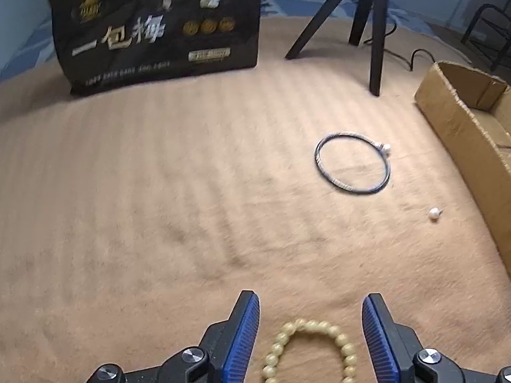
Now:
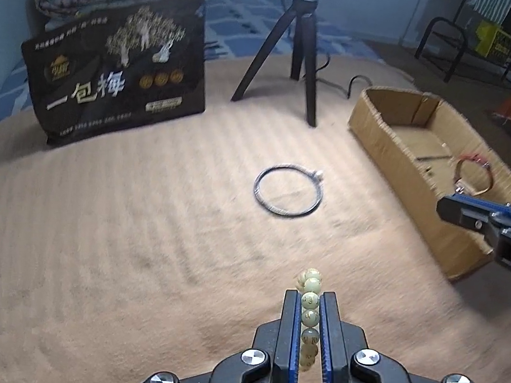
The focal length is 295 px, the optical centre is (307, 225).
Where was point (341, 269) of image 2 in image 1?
[410, 261]
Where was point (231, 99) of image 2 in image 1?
[285, 57]
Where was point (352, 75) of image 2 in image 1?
[413, 48]
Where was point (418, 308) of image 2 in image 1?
[484, 312]
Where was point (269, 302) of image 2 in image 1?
[329, 295]
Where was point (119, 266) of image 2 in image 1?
[145, 238]
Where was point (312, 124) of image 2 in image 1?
[376, 92]
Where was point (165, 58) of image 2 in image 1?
[214, 4]
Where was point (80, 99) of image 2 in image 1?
[112, 44]
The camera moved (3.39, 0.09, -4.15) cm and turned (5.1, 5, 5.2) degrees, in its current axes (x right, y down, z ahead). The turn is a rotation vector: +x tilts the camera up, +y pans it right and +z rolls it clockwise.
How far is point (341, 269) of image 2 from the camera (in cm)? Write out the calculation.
In image 1: (410, 261)
Lens distortion: too large to triangulate
Estimated depth ~ 26.4 cm
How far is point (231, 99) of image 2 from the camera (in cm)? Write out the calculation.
In image 1: (285, 57)
Lens distortion: too large to triangulate
Estimated depth ~ 38.6 cm
